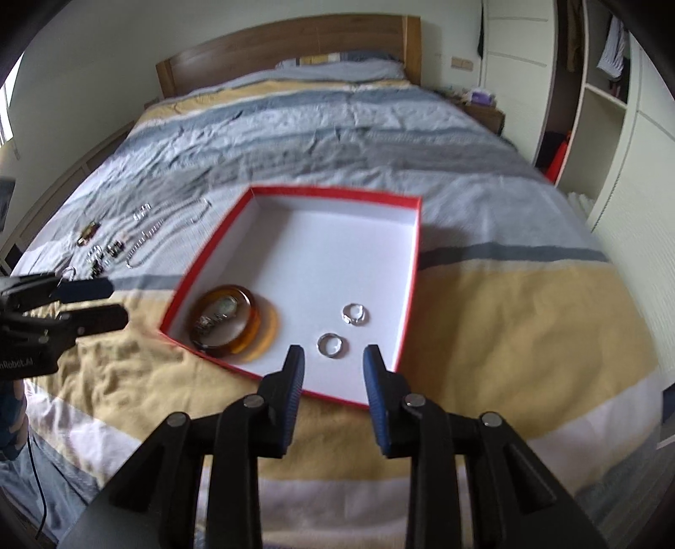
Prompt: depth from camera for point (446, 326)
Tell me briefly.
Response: It's roughly 20 cm from the lens.

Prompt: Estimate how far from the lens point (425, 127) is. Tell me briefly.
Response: 53 cm, roughly.

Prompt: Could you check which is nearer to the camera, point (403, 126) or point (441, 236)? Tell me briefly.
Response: Point (441, 236) is closest.

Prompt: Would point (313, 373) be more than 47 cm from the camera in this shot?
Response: no

